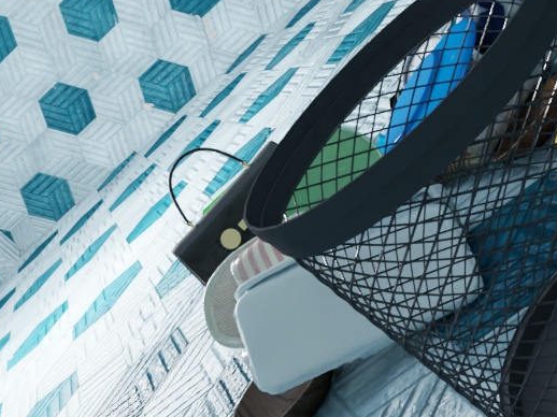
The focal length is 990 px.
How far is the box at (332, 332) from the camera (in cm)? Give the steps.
Opposite edges: (245, 348), (465, 237)
Actual size: about 21.2 cm
Size in the image = sqrt((465 - 245)^2 + (348 - 237)^2) = 246 px
Distance from the camera = focal length * actual size / size in the image = 990 * 21.2 / 246 = 85.3 cm
